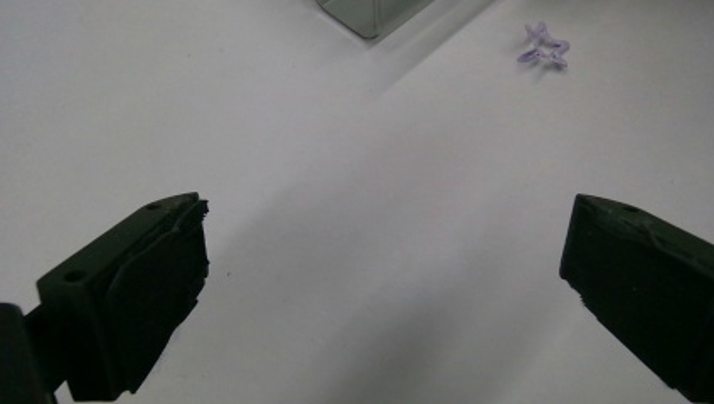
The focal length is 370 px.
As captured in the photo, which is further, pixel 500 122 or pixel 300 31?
pixel 300 31

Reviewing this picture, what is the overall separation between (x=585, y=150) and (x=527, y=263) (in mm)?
63

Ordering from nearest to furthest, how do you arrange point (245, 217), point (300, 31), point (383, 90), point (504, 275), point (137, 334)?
point (137, 334) → point (504, 275) → point (245, 217) → point (383, 90) → point (300, 31)

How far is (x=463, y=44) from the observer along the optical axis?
19.9cm

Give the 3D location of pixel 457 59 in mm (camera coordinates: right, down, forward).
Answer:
(54, -76, 195)

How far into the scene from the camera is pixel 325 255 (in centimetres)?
15.9

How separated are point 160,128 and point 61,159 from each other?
2.15 inches

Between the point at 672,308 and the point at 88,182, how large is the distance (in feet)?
0.755

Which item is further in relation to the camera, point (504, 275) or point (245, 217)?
point (245, 217)

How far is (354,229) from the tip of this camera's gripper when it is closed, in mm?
53

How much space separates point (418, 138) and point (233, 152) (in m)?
0.093

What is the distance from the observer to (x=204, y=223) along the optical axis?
6.70 inches

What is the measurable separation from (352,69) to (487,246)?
11.7 centimetres

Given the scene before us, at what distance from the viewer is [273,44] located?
0.696ft

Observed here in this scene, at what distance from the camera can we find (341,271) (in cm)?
15.6

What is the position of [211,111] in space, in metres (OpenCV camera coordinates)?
(-0.079, -0.049, 0.196)

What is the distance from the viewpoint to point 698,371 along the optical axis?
0.209 ft

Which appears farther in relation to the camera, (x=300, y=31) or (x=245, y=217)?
(x=300, y=31)

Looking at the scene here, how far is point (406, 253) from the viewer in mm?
156

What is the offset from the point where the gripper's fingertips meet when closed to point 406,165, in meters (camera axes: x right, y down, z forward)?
(0.013, -0.019, 0.061)

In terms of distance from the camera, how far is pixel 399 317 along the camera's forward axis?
0.146m

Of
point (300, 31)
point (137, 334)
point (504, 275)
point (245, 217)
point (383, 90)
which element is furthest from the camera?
point (300, 31)

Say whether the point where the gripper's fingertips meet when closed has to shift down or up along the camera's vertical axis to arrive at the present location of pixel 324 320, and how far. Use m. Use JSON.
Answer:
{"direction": "down", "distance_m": 0.046}

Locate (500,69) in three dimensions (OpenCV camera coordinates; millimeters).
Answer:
(75, -69, 190)

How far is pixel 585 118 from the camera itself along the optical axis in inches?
6.86

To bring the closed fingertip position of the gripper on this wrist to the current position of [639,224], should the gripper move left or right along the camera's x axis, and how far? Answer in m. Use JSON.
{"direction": "right", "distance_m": 0.047}
